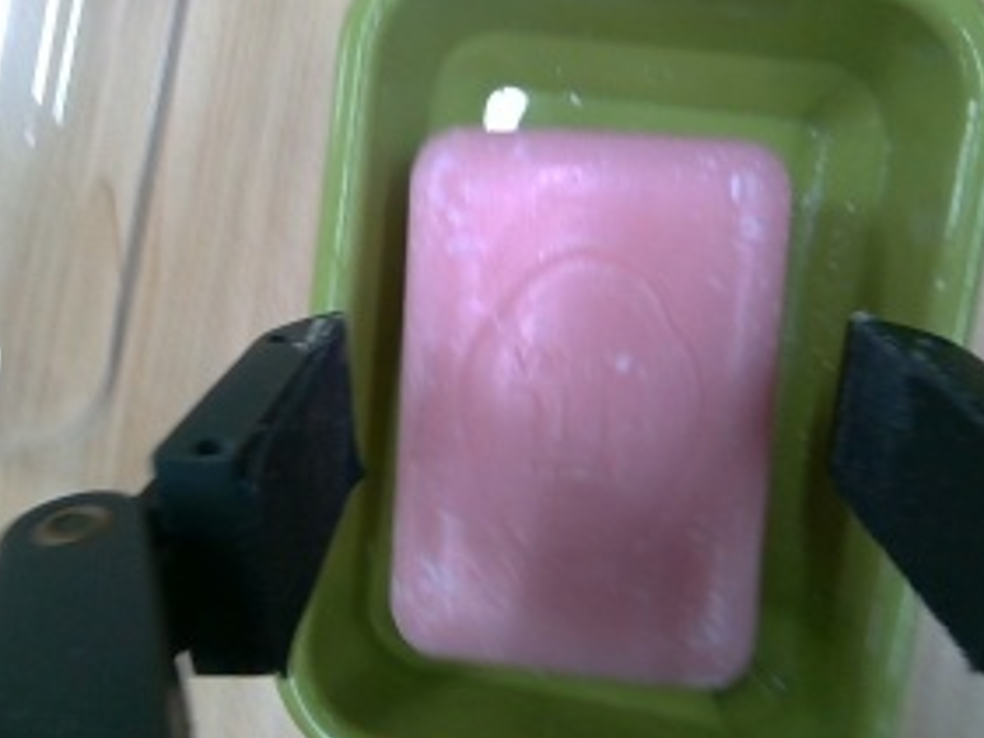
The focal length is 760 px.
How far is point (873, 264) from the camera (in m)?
0.12
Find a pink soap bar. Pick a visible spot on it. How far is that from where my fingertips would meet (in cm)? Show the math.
Where the fingertips would meet: at (586, 370), depth ~ 11.2 cm
Pink soap bar: at (597, 260), depth ~ 10.1 cm
Forward = object depth - fingertip depth = 10.1 - 11.2 = -1.1 cm
Right of the fingertips ~ 0.1 cm
Down from the fingertips ~ -1.5 cm
Total distance = sqrt(forward**2 + right**2 + down**2) = sqrt((-1.1)**2 + 0.1**2 + (-1.5)**2) = 1.9 cm
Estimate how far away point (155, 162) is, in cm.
15.4
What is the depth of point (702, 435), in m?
0.10
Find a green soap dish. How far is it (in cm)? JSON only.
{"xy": [810, 47], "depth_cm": 11.6}
